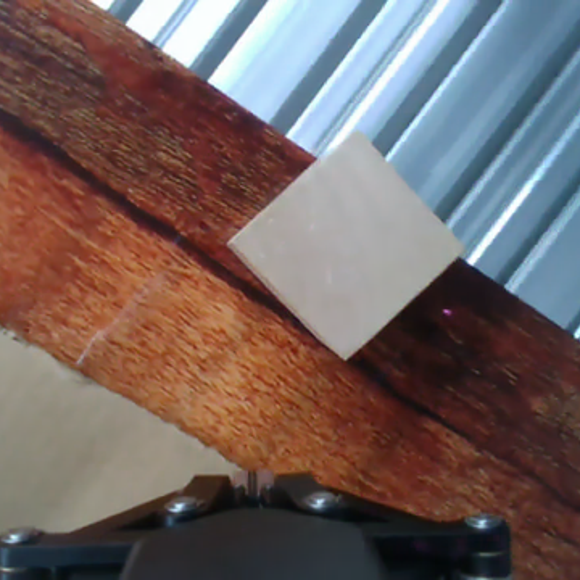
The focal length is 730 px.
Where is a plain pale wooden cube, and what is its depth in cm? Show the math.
Position in the image: (345, 247)
Edges: (285, 304), (408, 188)
Size in the image = √((408 - 285)² + (304 - 188)²) = 169 px
Actual size ≈ 6.3 cm
Distance = focal length × actual size / size in the image = 730 × 6.3 / 169 = 27.2 cm
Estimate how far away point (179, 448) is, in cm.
32.1
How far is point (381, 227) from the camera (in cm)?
26.8
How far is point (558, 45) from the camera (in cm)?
33.8
